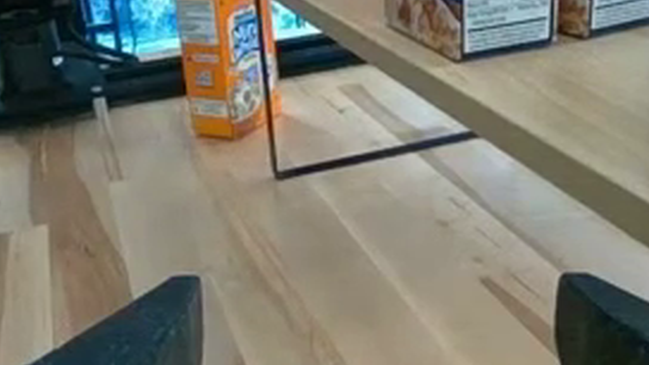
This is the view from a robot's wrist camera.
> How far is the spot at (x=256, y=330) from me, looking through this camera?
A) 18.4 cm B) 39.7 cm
B) 39.7 cm
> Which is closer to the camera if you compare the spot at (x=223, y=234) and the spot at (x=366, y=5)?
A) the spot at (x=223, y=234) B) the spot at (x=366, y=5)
B) the spot at (x=366, y=5)
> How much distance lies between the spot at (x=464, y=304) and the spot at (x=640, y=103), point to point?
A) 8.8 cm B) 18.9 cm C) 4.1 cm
B) 18.9 cm
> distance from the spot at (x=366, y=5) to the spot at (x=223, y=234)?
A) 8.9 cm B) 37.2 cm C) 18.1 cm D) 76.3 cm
C) 18.1 cm
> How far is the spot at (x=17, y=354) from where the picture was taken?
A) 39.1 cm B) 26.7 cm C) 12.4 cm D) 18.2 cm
A) 39.1 cm
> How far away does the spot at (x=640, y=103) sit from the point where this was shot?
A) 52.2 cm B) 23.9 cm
B) 23.9 cm
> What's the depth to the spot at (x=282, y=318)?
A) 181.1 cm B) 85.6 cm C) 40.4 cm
C) 40.4 cm
